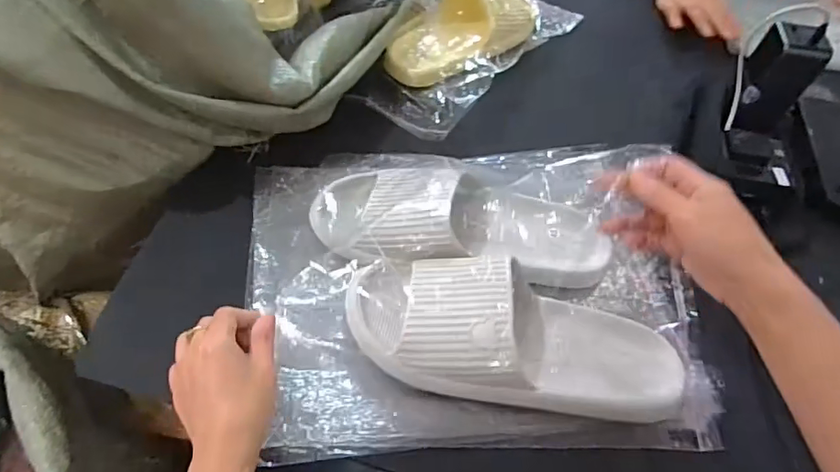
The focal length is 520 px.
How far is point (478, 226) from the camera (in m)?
0.444
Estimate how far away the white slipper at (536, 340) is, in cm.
42.0
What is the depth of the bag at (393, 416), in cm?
46.8
